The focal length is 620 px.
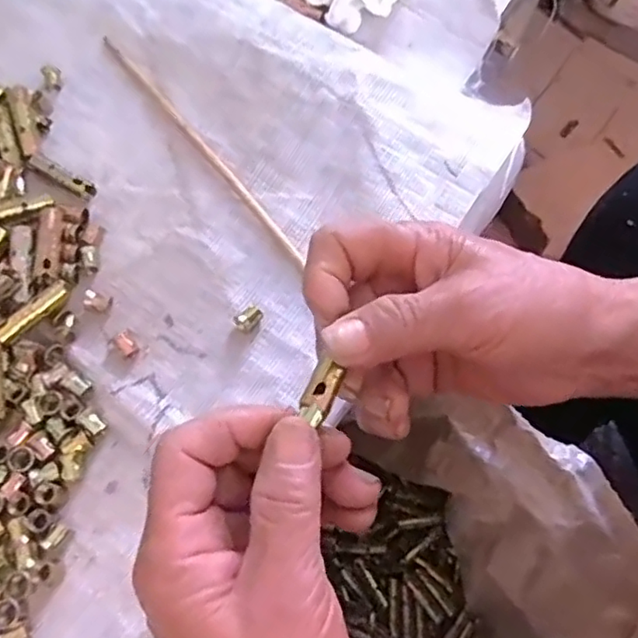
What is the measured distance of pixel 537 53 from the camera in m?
1.01

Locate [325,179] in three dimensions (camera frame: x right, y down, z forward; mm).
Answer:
(4, -79, 350)

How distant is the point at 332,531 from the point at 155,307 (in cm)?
27.5

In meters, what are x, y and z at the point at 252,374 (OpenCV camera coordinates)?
(-0.034, 0.028, 0.322)

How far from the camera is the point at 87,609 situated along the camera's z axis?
28.3 cm

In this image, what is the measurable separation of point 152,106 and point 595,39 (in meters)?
0.97

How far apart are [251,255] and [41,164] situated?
5.31 inches

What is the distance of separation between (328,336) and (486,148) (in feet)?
0.63

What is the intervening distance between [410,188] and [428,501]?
286 millimetres

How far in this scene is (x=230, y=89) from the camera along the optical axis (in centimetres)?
37.5

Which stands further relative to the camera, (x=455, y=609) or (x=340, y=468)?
(x=455, y=609)

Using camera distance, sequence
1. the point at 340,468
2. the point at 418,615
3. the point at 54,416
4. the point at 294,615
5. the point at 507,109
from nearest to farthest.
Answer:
the point at 294,615 < the point at 340,468 < the point at 54,416 < the point at 507,109 < the point at 418,615

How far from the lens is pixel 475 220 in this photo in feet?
1.21

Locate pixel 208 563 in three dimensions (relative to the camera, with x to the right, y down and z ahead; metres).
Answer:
(-0.035, 0.077, 0.197)

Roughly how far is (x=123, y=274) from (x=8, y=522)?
13.4 cm

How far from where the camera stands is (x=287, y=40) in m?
0.38

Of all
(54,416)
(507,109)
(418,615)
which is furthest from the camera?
(418,615)

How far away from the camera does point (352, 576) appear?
1.668 ft

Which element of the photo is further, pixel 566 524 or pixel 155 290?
pixel 566 524

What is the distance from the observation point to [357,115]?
1.176ft

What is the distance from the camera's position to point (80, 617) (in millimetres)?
282

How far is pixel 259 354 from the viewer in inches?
12.81

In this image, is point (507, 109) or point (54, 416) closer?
point (54, 416)
